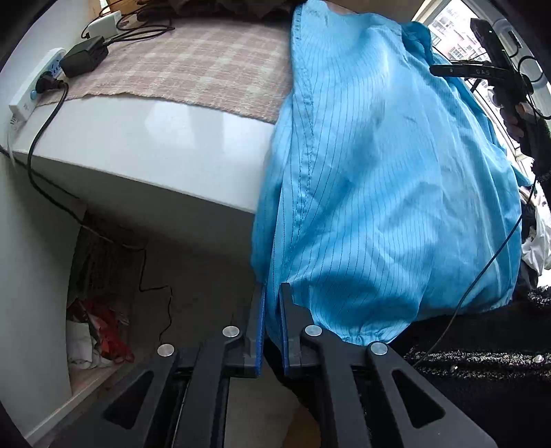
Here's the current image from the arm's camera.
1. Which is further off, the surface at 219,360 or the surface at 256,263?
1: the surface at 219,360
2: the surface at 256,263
2
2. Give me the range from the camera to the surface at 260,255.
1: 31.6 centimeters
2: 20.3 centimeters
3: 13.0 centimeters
3
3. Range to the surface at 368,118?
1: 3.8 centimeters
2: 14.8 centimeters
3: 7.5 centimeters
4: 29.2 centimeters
2
